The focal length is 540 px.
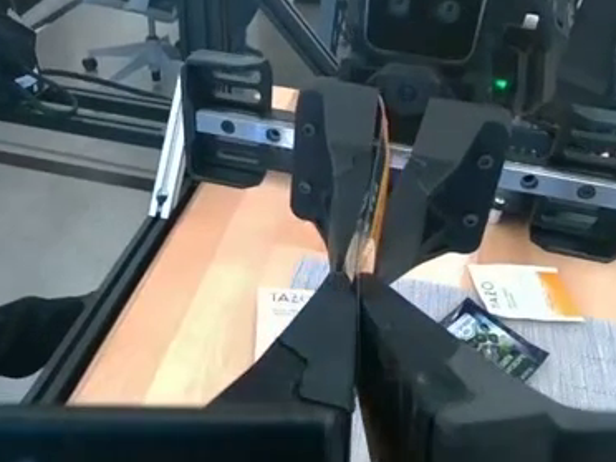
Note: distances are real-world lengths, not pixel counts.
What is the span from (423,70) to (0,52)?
0.521 metres

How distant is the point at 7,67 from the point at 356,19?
512 millimetres

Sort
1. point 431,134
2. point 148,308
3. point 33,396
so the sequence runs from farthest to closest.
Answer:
point 148,308
point 33,396
point 431,134

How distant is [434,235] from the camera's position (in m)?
0.191

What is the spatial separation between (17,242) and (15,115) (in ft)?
3.667

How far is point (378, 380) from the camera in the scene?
0.084 metres

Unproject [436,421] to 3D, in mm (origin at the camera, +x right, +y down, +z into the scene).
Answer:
(14, 21, 60)

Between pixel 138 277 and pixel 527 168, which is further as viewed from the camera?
pixel 138 277

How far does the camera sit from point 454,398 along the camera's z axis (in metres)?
0.062

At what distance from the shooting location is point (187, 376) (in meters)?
0.385

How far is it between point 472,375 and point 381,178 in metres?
0.096

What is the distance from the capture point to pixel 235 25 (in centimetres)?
49.7

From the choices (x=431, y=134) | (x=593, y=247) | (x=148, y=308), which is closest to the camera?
(x=431, y=134)

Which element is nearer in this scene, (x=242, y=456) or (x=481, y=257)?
(x=242, y=456)

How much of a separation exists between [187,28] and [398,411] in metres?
0.496

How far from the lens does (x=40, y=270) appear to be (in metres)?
1.502

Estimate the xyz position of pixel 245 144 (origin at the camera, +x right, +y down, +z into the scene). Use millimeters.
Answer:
(-27, -38, 234)

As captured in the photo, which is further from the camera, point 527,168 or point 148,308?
point 148,308

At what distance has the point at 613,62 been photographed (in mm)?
432

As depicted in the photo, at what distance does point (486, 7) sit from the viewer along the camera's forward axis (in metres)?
0.191

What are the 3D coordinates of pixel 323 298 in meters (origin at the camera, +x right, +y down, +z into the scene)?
(0.003, 0.011, 0.091)

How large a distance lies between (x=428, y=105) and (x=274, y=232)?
1.085ft

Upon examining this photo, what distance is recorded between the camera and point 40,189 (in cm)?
177.1
